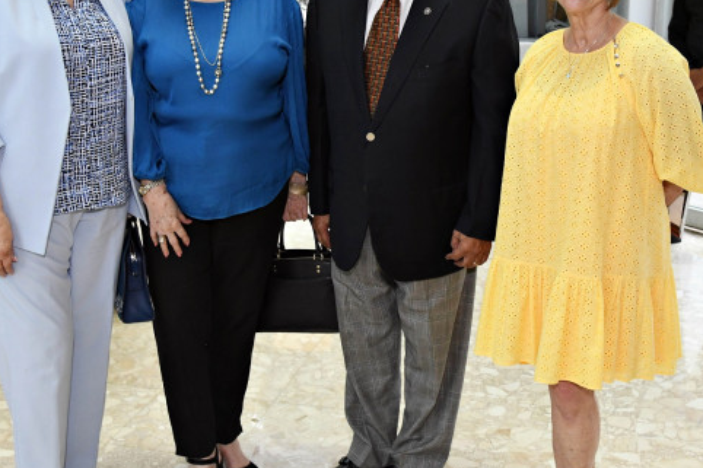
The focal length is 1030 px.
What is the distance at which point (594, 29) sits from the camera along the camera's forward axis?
2.09 metres

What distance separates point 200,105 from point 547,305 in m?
0.86

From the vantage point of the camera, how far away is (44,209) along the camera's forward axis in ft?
7.17

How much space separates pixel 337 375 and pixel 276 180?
1.25 metres

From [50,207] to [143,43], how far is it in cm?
42

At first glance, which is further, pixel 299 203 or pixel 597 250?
pixel 299 203

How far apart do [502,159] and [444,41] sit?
0.97 ft

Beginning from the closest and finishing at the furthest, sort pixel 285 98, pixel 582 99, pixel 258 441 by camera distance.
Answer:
1. pixel 582 99
2. pixel 285 98
3. pixel 258 441

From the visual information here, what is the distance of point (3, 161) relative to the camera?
2179 millimetres

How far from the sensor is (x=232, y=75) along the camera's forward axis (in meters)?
2.26

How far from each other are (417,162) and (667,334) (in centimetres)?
64

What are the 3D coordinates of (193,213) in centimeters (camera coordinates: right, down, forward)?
(-36, -5, 233)

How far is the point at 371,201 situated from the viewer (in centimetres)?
233

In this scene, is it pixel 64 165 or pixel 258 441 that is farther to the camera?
pixel 258 441

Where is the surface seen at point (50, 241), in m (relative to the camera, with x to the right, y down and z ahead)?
(-0.66, 0.02, 2.24)

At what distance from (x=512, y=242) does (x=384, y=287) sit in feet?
1.35

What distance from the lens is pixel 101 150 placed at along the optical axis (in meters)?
2.26

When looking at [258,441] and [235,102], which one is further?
[258,441]

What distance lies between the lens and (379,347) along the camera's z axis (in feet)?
8.37

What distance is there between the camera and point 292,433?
9.93 ft

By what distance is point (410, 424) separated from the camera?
2568mm

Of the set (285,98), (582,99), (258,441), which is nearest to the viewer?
(582,99)

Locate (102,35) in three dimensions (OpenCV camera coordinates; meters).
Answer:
(-0.54, -0.43, 2.21)
